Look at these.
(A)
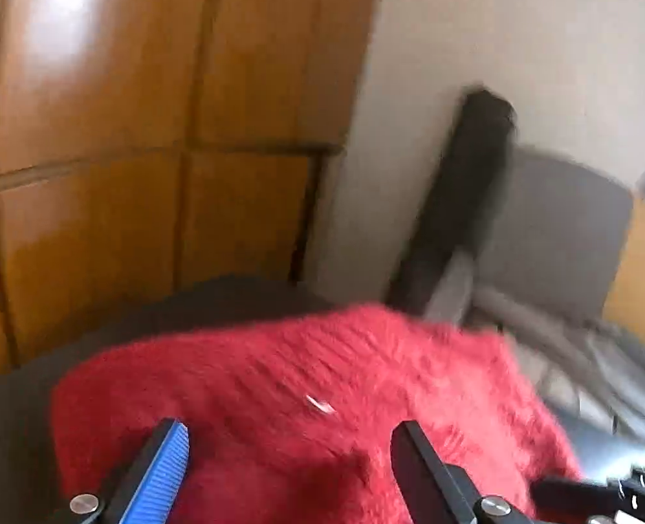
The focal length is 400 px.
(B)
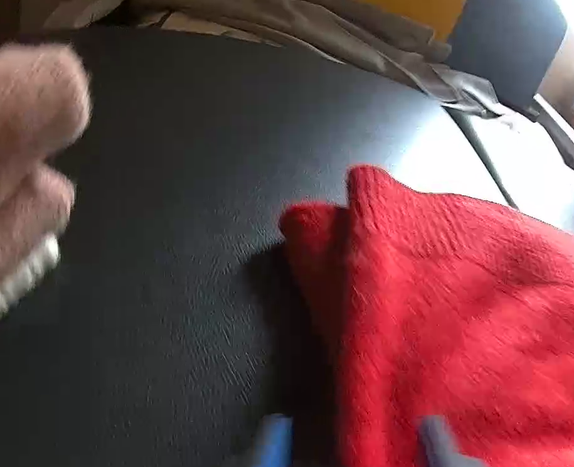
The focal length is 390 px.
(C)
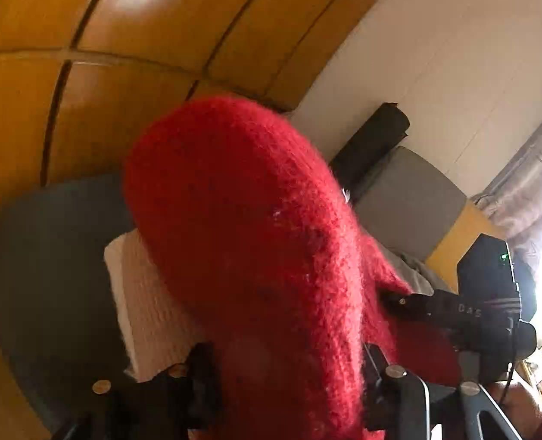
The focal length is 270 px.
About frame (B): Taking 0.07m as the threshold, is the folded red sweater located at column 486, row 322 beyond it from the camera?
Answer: yes
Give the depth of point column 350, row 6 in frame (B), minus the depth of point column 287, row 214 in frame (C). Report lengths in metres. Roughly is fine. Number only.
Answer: 0.69
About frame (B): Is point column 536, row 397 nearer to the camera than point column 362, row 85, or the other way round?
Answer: point column 536, row 397
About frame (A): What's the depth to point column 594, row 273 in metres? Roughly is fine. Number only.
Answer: 0.87
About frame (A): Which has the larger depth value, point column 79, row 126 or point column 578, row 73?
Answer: point column 578, row 73
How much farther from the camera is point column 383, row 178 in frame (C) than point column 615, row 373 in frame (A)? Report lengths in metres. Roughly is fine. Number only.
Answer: 0.32
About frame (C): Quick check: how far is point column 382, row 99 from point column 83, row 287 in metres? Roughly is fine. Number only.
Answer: 1.26
